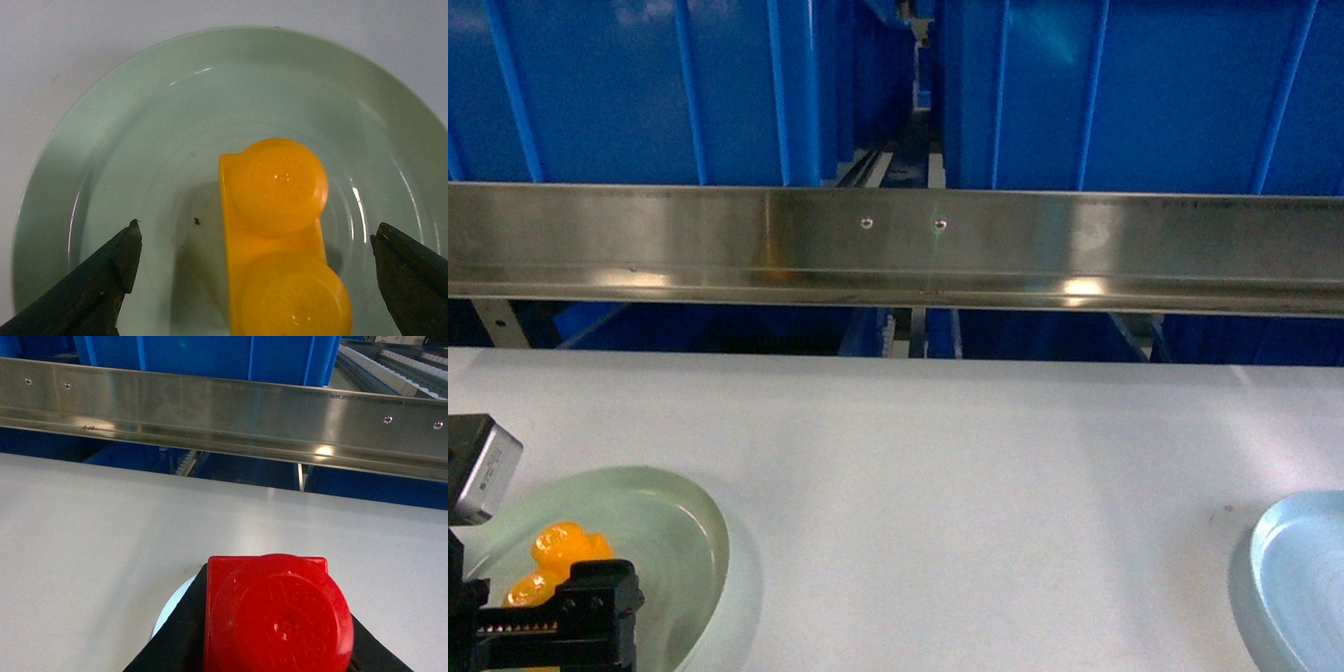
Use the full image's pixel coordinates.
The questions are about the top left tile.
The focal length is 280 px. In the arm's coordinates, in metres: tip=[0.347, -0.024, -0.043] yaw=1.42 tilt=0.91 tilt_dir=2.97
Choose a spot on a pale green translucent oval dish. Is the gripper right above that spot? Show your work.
Pale green translucent oval dish: pixel (140, 140)
Going straight down, the gripper lands at: (255, 239)
Error right in the image ≈ -0.049 m
Error up in the image ≈ 0.048 m
Image right, in the arm's axes = (cos(yaw), sin(yaw)) = (cos(1.42), sin(1.42)) = (0.150, 0.989)
Image up, in the arm's axes = (-sin(yaw), cos(yaw)) = (-0.989, 0.150)
Move = error right · image right + error up · image up = -0.049 · (0.150, 0.989) + 0.048 · (-0.989, 0.150) = (-0.055, -0.041) m
New position = tip + move = (0.347, -0.024) + (-0.055, -0.041) = (0.292, -0.065) m
Length of the move = √((-0.055)² + (-0.041)²) = 0.069 m
Lined up (within 0.02 m)? 0.069 ≥ 0.02, so no
